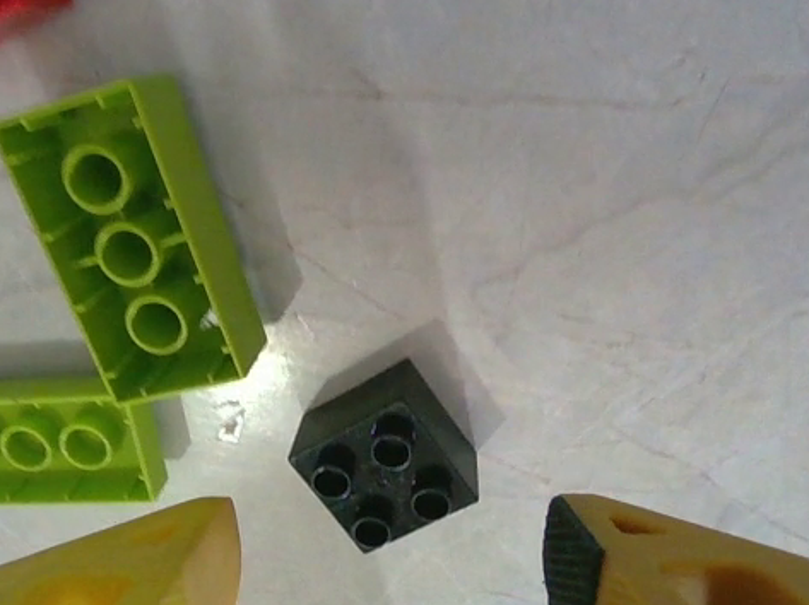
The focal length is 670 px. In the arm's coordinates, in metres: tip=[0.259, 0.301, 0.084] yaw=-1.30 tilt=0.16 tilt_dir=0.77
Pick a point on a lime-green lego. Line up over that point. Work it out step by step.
Lime-green lego: pixel (106, 166)
Going straight down, the gripper lands at: (414, 335)
Gap right in the image ~ -0.062 m
Gap up in the image ~ 0.043 m
Image right, in the arm's axes = (cos(yaw), sin(yaw)) = (cos(-1.30), sin(-1.30)) = (0.267, -0.964)
Image up, in the arm's axes = (-sin(yaw), cos(yaw)) = (0.964, 0.267)
Move = gap right * image right + gap up * image up = -0.062 * (0.267, -0.964) + 0.043 * (0.964, 0.267) = (0.025, 0.071) m
Goal = tip + move = (0.259, 0.301) + (0.025, 0.071) = (0.284, 0.372) m
Distance to move = sqrt(0.025**2 + 0.071**2) = 0.075 m
Lined up already (within 0.02 m)? 0.075 >= 0.02, so no
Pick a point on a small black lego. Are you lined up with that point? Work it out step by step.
Small black lego: pixel (380, 452)
Going straight down, the gripper lands at: (414, 335)
Gap right in the image ~ -0.007 m
Gap up in the image ~ -0.019 m
Image right, in the arm's axes = (cos(yaw), sin(yaw)) = (cos(-1.30), sin(-1.30)) = (0.267, -0.964)
Image up, in the arm's axes = (-sin(yaw), cos(yaw)) = (0.964, 0.267)
Move = gap right * image right + gap up * image up = -0.007 * (0.267, -0.964) + (-0.019) * (0.964, 0.267) = (-0.020, 0.002) m
Goal = tip + move = (0.259, 0.301) + (-0.020, 0.002) = (0.239, 0.303) m
Distance to move = sqrt((-0.020)**2 + 0.002**2) = 0.02010 m
Lined up (within 0.02 m)? 0.02010 >= 0.02, so no
